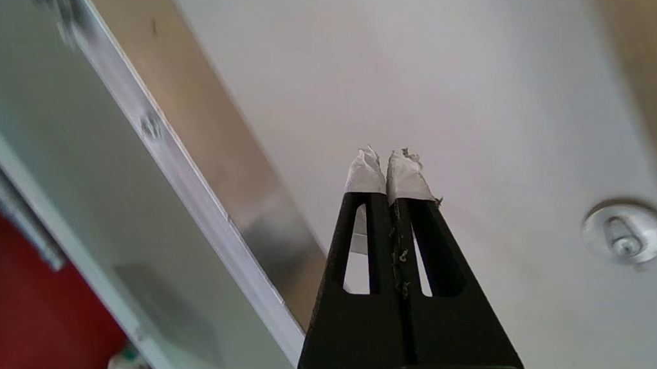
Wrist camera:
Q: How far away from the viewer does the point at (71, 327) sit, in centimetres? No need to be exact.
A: 71cm
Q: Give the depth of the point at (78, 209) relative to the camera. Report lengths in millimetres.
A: 554mm
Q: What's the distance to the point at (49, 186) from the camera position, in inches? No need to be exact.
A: 22in
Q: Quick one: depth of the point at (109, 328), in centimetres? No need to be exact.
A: 74cm
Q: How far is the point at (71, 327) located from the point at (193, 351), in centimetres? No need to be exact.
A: 26cm
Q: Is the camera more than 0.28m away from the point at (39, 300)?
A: Yes
